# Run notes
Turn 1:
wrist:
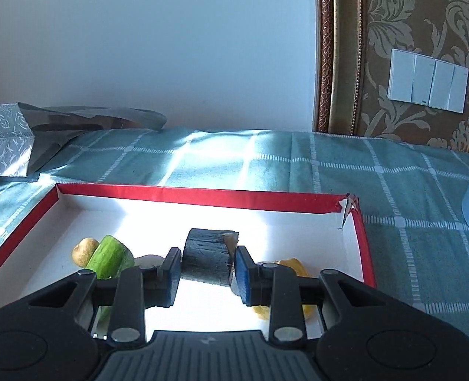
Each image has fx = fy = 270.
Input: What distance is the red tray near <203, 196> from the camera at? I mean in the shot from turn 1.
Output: 10.1 inches.
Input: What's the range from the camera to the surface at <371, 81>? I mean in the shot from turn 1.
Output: 15.9 inches.
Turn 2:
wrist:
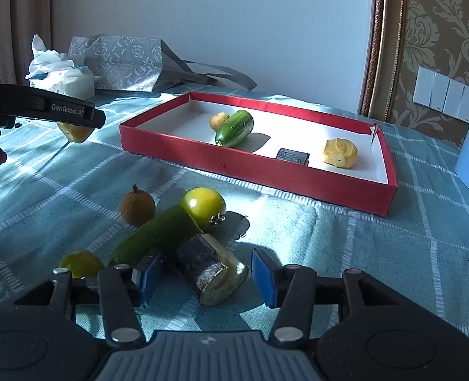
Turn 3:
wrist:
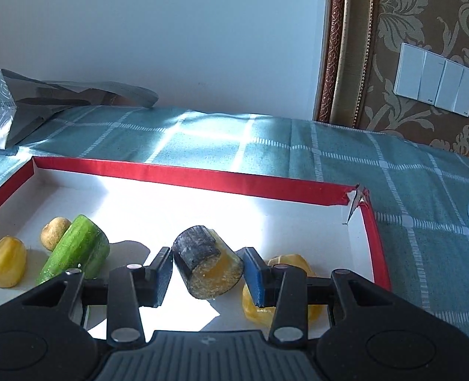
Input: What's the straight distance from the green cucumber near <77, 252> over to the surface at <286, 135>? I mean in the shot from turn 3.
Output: 11.1 inches.
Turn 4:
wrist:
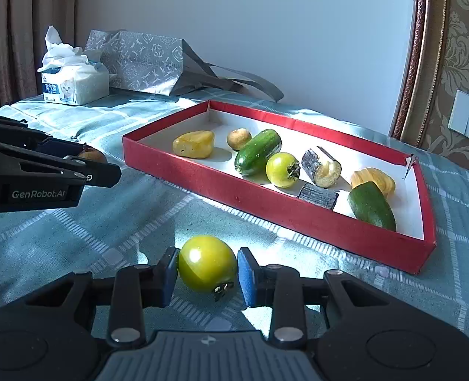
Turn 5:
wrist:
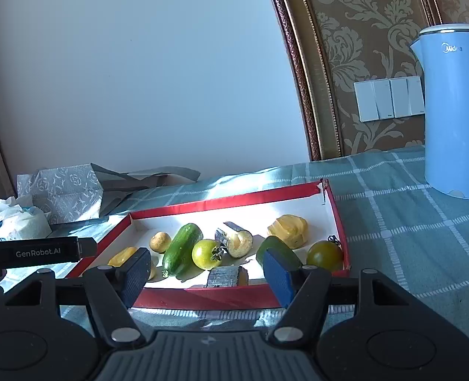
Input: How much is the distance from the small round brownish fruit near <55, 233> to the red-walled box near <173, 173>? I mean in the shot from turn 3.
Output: 4.2 inches.
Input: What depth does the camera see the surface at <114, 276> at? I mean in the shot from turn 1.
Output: 7.3 inches.
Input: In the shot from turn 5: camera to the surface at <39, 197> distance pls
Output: 21.0 inches.
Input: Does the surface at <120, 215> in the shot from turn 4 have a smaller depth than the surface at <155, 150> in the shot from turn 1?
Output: Yes.
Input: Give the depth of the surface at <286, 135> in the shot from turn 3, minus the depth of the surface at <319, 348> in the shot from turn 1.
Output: 11.8 inches.
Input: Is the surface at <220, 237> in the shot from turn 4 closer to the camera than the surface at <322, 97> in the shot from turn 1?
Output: Yes.
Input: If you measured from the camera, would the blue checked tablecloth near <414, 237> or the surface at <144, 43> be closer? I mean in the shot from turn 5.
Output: The blue checked tablecloth near <414, 237>.
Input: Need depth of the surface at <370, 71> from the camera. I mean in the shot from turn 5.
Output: 20.5 inches.
